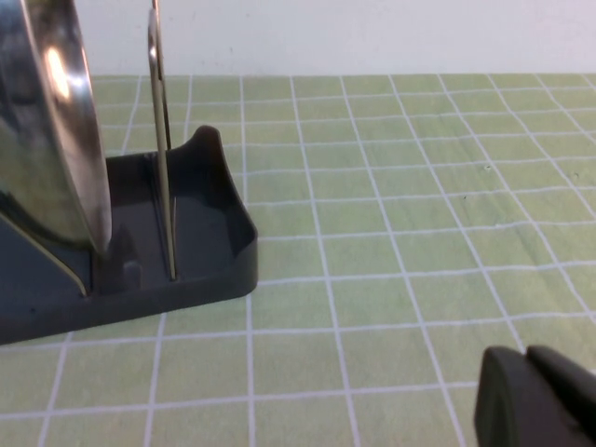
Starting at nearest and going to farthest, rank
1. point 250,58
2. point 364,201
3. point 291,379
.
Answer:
point 291,379 < point 364,201 < point 250,58

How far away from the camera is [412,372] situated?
30.5cm

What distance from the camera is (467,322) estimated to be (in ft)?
1.088

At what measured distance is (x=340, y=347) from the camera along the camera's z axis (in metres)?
0.315

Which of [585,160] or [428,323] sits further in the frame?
[585,160]

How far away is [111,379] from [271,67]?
0.358 m

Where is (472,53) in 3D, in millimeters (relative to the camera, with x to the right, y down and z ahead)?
(172, -178, 556)

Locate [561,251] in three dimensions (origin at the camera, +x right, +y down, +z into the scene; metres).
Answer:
(0.176, 0.011, 0.379)

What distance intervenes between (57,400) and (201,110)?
293 mm

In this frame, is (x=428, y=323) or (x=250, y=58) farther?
(x=250, y=58)

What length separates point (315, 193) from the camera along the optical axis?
1.372 feet

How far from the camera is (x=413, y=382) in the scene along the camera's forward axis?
0.985ft

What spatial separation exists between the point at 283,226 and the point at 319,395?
0.133 m

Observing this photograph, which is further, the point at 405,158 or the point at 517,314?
the point at 405,158

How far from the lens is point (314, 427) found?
27.9 centimetres

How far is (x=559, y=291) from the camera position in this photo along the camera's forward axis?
0.353 m

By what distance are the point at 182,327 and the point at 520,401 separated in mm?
252

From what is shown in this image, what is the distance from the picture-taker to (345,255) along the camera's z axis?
37.0 cm

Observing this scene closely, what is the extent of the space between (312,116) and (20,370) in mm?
311

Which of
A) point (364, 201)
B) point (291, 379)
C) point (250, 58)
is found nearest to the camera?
point (291, 379)

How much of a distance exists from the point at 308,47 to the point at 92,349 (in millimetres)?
357

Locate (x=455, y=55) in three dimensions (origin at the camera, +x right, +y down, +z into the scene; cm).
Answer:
(15.6, -17.6, 55.5)

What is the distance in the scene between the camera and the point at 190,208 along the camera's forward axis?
40.1cm
